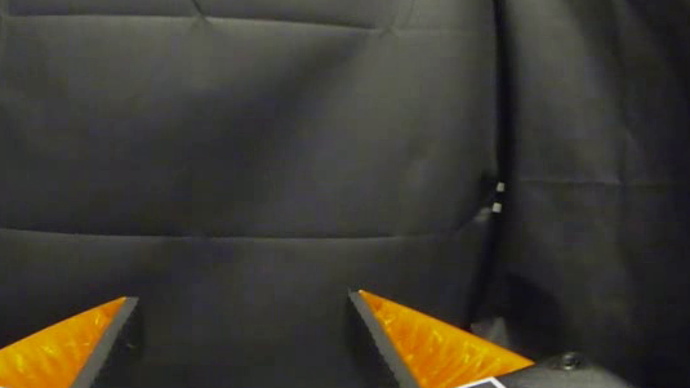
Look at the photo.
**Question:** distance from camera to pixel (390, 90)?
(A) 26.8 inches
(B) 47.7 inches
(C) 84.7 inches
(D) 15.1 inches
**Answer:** (A)

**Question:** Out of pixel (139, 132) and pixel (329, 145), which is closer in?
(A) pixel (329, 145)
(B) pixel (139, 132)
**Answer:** (B)

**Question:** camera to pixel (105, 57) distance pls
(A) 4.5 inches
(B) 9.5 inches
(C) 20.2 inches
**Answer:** (C)

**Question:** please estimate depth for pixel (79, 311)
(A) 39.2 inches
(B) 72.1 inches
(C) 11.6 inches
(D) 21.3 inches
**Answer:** (D)

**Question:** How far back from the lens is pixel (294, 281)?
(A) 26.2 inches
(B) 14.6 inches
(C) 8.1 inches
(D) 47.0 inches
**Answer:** (A)

